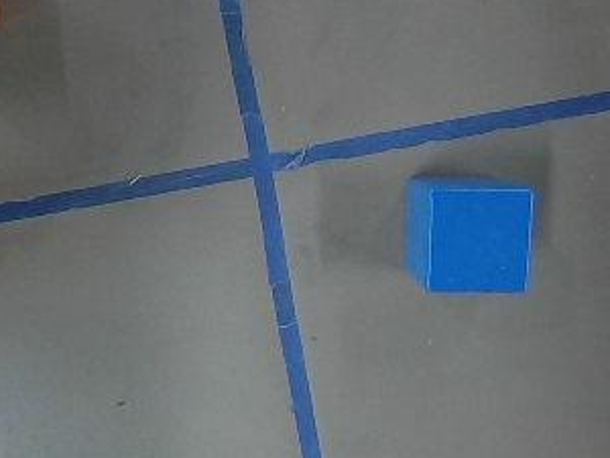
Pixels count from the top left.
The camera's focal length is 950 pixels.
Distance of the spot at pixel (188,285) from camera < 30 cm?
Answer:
no
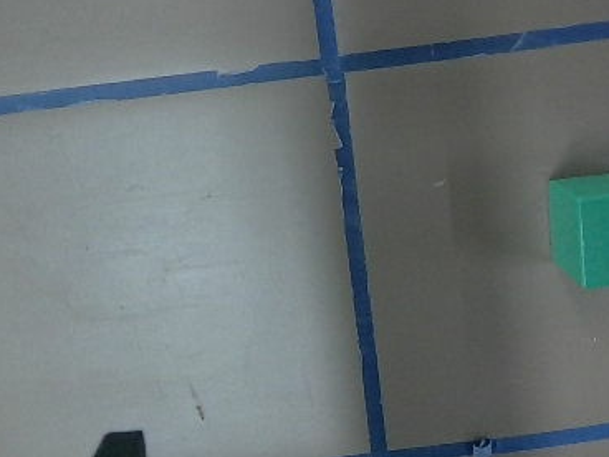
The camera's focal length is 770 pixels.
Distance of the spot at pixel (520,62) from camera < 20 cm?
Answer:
no
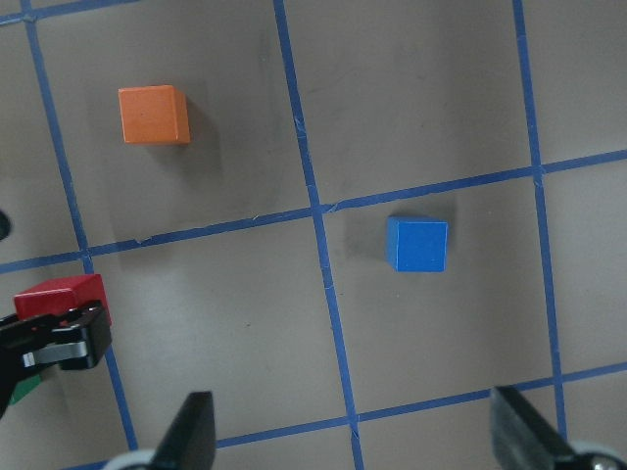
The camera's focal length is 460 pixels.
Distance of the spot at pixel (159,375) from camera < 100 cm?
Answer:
yes
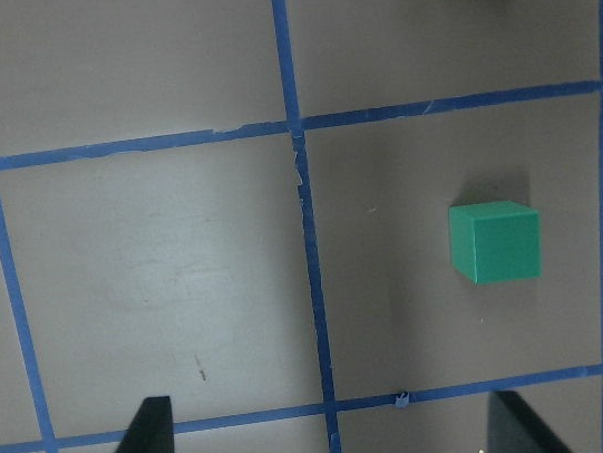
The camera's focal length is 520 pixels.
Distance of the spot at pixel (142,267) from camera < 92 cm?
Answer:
yes
